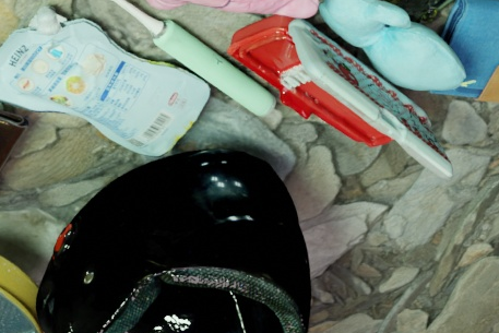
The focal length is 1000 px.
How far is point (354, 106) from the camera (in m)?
0.859
